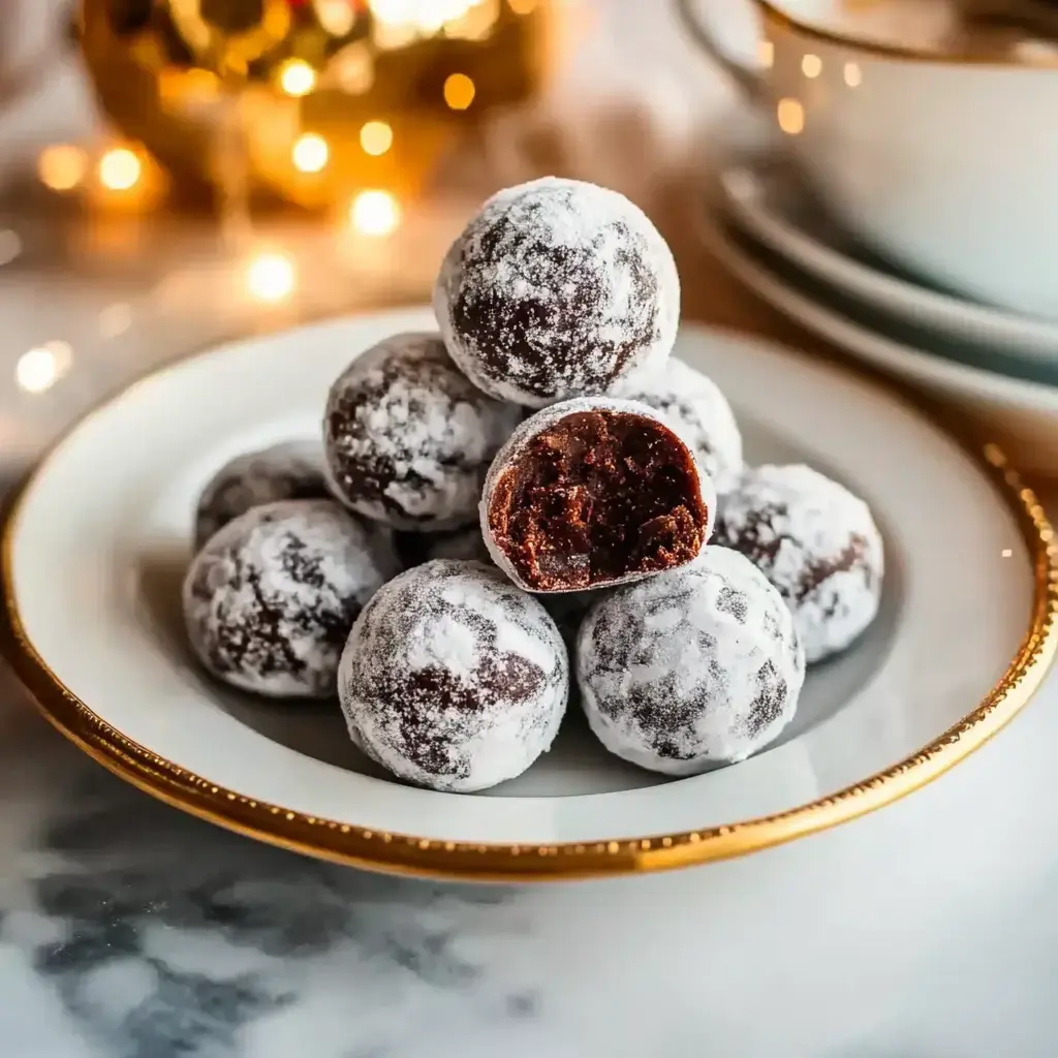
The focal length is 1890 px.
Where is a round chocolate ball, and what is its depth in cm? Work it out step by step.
Location: (557, 292)
Edges: (438, 319), (675, 265)
Size in pixels = √((675 − 438)² + (319 − 265)²) = 243 px
Actual size ≈ 3.2 cm
Distance = focal length × actual size / size in pixels = 1890 × 3.2 / 243 = 24.9 cm
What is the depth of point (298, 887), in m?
0.239
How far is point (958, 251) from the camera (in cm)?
31.9
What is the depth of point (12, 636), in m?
0.248
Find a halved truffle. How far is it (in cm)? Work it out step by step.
Location: (593, 498)
Edges: (481, 514), (710, 481)
Size in pixels = √((710 − 481)² + (514 − 481)²) = 231 px
Actual size ≈ 2.9 cm
Distance = focal length × actual size / size in pixels = 1890 × 2.9 / 231 = 23.7 cm
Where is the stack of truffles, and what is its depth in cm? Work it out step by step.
Location: (532, 528)
Edges: (199, 549), (866, 507)
Size in pixels = √((866 − 199)² + (549 − 507)²) = 668 px
Actual size ≈ 8.7 cm
Distance = focal length × actual size / size in pixels = 1890 × 8.7 / 668 = 24.6 cm
